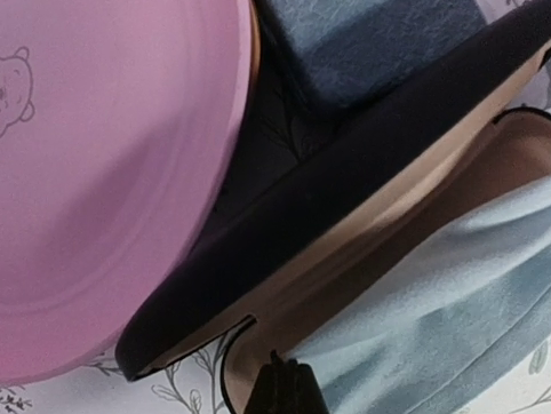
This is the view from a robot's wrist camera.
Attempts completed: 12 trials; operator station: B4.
Prompt: How far into the scene is the spot at pixel (200, 58), counting from the camera?
Response: 11.1 centimetres

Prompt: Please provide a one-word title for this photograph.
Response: Tabletop

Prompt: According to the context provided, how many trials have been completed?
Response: A total of 12 trials have been completed.

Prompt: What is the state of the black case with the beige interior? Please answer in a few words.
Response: Open, with cloth inside

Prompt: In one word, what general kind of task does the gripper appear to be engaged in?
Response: Manipulation

Prompt: Can you tell how far the open black oval case @ (380, 142) is from the camera?
Response: 6.8 centimetres

